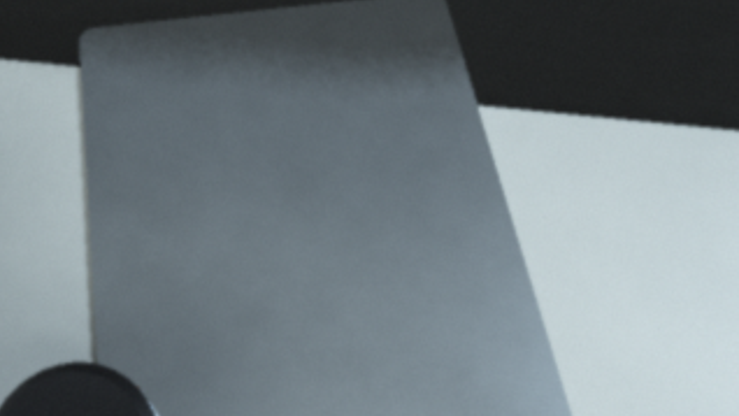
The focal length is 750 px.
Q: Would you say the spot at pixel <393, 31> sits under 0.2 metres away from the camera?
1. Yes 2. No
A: 2
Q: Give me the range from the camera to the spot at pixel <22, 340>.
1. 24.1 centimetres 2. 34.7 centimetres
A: 2
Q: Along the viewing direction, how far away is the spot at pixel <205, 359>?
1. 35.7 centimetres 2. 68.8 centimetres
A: 1
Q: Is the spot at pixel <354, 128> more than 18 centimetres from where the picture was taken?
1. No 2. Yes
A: 2
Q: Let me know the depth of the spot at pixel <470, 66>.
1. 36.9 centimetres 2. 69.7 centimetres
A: 2
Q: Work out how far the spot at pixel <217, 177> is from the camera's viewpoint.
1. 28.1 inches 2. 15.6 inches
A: 2
